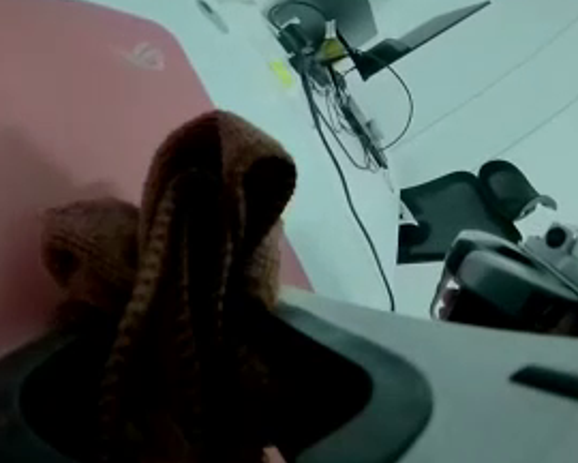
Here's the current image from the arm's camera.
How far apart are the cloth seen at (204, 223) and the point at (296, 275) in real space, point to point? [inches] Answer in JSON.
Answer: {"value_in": 7.5}
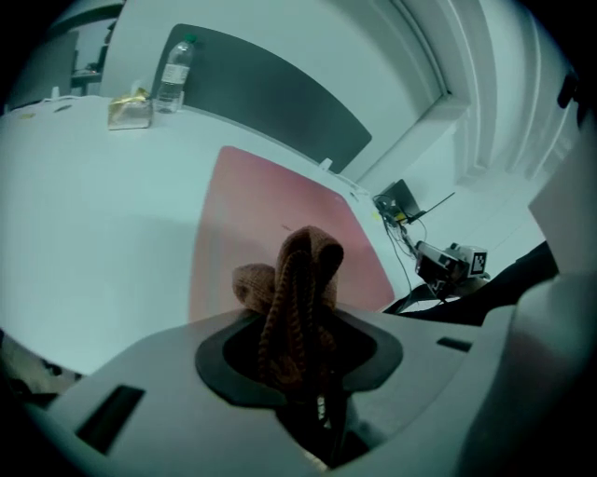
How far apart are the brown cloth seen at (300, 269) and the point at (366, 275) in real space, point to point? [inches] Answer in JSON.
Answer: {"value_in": 10.6}
